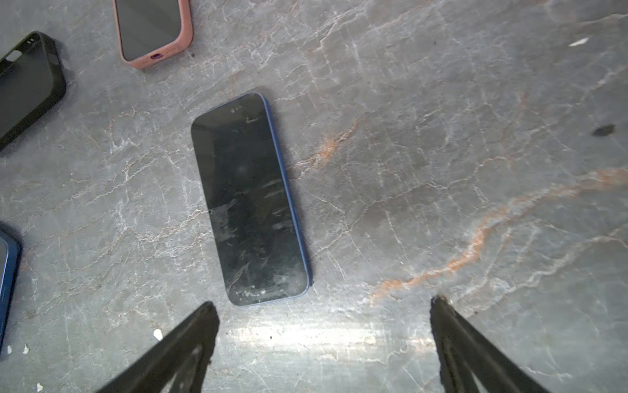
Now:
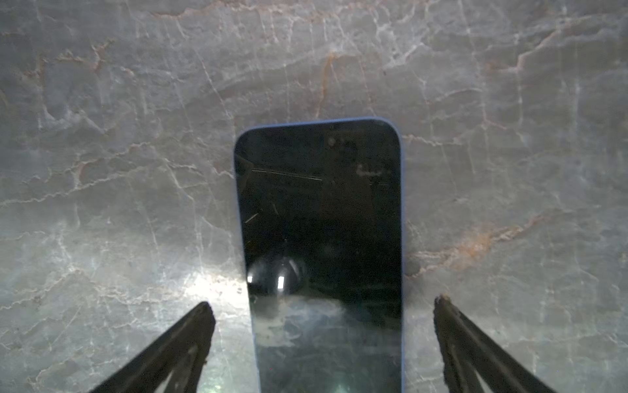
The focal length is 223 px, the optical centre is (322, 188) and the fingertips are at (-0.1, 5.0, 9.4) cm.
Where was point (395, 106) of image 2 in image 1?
[267, 86]
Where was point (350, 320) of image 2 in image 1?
[262, 209]
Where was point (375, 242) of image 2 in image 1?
[263, 157]
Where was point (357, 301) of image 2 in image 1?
[263, 195]
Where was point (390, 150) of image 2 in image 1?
[259, 105]
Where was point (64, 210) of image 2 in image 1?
[121, 193]
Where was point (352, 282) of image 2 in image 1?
[257, 184]
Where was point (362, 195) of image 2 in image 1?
[251, 132]
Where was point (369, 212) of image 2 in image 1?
[257, 141]
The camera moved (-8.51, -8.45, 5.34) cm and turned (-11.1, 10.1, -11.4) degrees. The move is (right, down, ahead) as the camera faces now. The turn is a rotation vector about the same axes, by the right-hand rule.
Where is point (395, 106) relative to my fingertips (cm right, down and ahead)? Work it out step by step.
In image 1: (267, 86)
Lens distortion: small
Corrected for the turn = (267, 86) rotated by (11.1, -10.1, 11.4) degrees = (244, 4)
Shift in x = 244 - 395 = -151 px
Pixels from centre = 244 - 322 = -78 px
Depth = (focal length * move right - pixels from centre * move ahead) / shift = (223 * (-8.51) - (-78) * 5.34) / (-151) = (-1897.73 - (-416.52)) / (-151) = -1481.21 / (-151) = 9.8 cm
Right of the camera: about 3.2 cm
Down from the camera: about -3.4 cm
From the fingertips = (right, down, depth) - fingertips = (3.2, -3.4, 9.8) - (-0.1, 5.0, 9.4) = (3.3, -8.4, 0.4) cm
Between the fingers? no
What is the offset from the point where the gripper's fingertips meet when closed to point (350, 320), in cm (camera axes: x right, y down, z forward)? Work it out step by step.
In image 1: (262, 209)
Lens distortion: small
Corrected for the turn = (262, 209) rotated by (11.1, -10.1, 11.4) degrees = (218, 148)
Shift in y = 148 - 320 = -172 px
Pixels from centre = 148 - 188 = -40 px
Depth = (focal length * move down - pixels from centre * move ahead) / shift = (223 * (-8.45) - (-40) * 5.34) / (-172) = (-1884.35 - (-213.6)) / (-172) = -1670.75 / (-172) = 9.7 cm
Right of the camera: about 1.2 cm
Down from the camera: about 5.4 cm
From the fingertips = (right, down, depth) - fingertips = (1.2, 5.4, 9.7) - (-0.1, 5.0, 9.4) = (1.3, 0.4, 0.3) cm
Between the fingers? yes
